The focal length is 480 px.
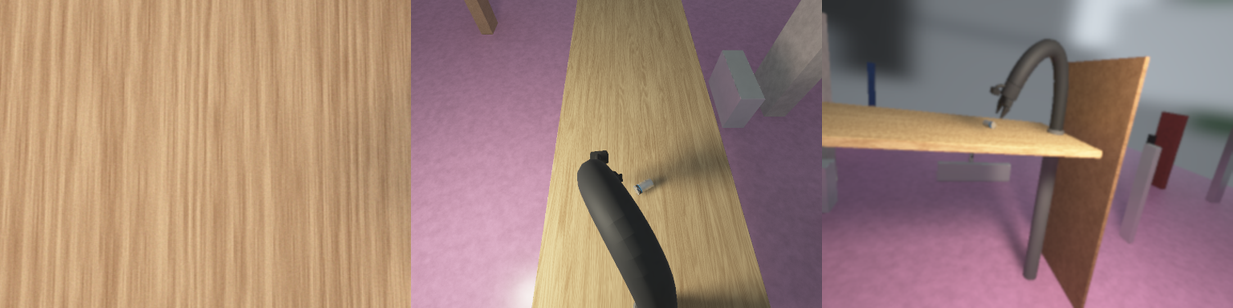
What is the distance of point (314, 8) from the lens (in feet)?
0.582

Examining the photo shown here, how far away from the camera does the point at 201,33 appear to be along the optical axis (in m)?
0.169

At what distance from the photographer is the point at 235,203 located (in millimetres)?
167

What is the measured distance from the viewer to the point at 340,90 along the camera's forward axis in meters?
0.177

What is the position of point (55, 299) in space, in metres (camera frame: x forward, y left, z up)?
(0.154, 0.048, -0.046)

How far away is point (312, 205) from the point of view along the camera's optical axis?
172mm

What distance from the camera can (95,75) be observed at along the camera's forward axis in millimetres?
161

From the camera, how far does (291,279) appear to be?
0.169 m

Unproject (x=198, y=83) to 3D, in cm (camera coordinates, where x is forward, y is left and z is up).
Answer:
(16.7, 0.3, 2.5)

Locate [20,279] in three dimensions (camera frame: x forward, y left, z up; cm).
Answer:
(15.2, 5.9, -4.0)

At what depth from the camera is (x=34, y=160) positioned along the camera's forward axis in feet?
0.510

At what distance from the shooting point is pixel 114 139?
0.527 ft
